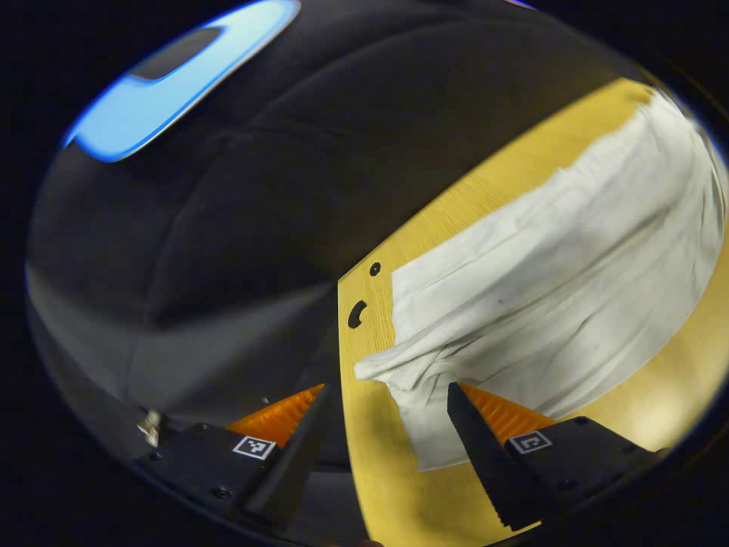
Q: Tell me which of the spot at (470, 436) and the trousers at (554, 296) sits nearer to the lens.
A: The spot at (470, 436) is closer.
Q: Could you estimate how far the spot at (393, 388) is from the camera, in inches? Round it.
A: It's 8 inches away.
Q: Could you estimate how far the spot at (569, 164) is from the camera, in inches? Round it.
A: It's 7 inches away.
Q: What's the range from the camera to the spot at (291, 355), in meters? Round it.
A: The spot at (291, 355) sits about 0.42 meters away.
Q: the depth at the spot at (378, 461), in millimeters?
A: It's roughly 170 millimeters from the lens.
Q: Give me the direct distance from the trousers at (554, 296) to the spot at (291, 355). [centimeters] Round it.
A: My estimate is 42 centimeters.
